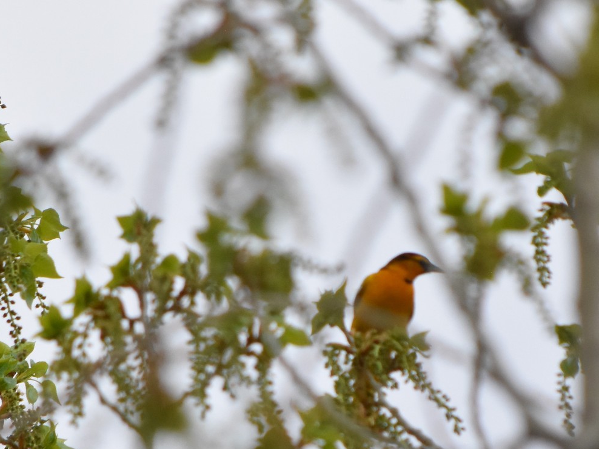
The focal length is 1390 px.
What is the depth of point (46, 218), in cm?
131.6
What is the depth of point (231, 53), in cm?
99.9
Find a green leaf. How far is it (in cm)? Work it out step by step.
Pixel: (330, 309)
Endpoints: (315, 334), (346, 280)
Apparent size = √((346 - 315)² + (334 - 280)²) = 62 px
Actual size ≈ 5.2 cm
Depth = focal length · actual size / apparent size = 1390 · 5.2 / 62 = 116.6 cm
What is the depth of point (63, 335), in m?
1.367
